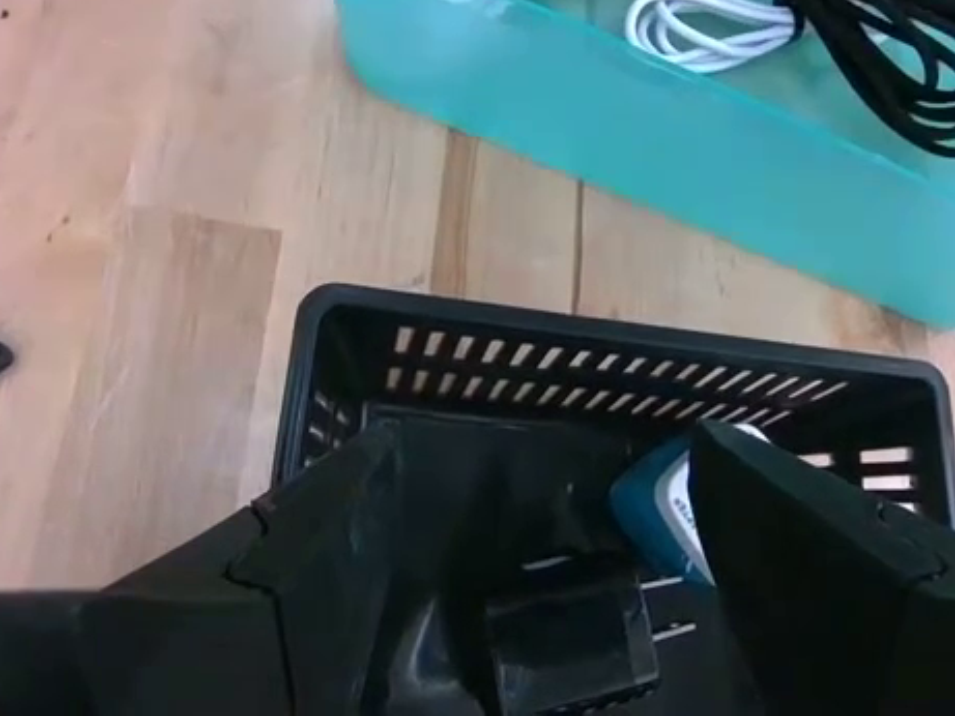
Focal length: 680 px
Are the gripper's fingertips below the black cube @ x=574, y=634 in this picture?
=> no
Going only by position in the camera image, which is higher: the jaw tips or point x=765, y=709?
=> the jaw tips
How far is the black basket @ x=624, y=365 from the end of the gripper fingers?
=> 5.4 cm
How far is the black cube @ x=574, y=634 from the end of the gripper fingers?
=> 6.3 cm
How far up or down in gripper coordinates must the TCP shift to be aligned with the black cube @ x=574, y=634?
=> 5.9 cm down
